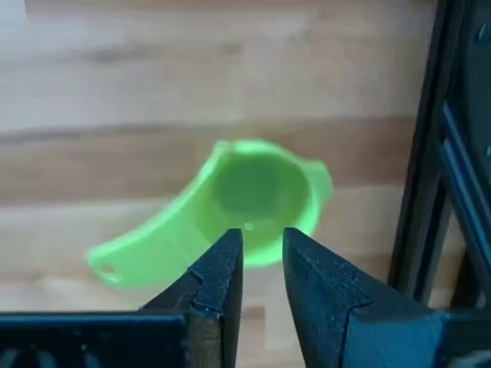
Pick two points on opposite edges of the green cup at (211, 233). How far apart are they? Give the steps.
Actual size ≈ 11.2 cm
Endpoints: (150, 285), (299, 159)
Size in the image = sqrt((299 - 150)^2 + (285 - 159)^2) = 195 px
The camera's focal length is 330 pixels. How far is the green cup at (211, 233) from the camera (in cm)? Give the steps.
Depth = focal length * actual size / size in the image = 330 * 11.2 / 195 = 19.0 cm
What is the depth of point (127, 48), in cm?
16.6
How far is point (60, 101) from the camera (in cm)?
17.2
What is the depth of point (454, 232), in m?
0.217
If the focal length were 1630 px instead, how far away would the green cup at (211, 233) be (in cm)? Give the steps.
Depth = focal length * actual size / size in the image = 1630 * 11.2 / 195 = 93.6 cm
